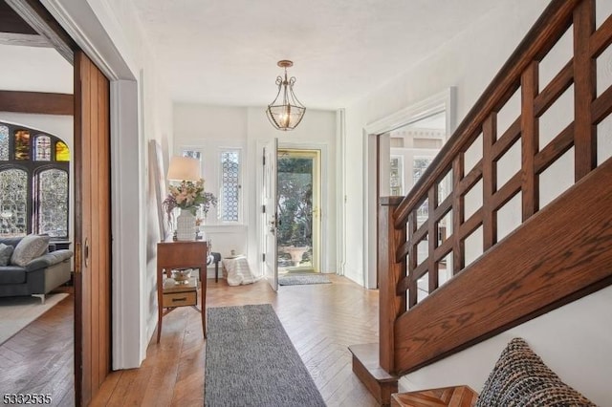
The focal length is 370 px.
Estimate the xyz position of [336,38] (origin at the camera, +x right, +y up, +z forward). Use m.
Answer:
(0.27, 1.47, 3.33)

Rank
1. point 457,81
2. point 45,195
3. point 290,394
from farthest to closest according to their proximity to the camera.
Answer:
point 45,195
point 457,81
point 290,394

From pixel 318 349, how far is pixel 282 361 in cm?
40

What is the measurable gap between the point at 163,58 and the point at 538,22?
3.47 m

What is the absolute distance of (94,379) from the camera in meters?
2.36

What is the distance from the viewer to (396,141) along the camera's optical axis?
24.1 ft

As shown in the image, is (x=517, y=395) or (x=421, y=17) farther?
(x=421, y=17)

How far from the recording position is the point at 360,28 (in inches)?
123

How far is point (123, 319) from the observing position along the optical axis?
107 inches

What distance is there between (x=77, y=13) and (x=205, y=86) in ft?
10.2

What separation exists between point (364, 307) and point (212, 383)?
2231mm

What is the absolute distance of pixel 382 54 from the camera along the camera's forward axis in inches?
147

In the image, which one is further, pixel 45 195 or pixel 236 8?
pixel 45 195

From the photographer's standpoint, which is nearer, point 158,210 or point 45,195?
point 158,210

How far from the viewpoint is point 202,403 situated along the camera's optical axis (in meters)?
2.26

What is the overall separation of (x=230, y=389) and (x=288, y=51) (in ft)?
9.64

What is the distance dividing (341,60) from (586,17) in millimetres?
2848

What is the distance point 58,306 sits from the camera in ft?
14.2

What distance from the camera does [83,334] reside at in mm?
2182

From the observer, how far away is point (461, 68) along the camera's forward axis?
3287 millimetres

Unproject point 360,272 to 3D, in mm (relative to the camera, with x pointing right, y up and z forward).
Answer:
(781, -1002, 5406)

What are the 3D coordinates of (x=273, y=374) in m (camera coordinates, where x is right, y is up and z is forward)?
(-0.22, -1.19, 2.62)

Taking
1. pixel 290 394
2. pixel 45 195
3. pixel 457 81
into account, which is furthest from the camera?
pixel 45 195
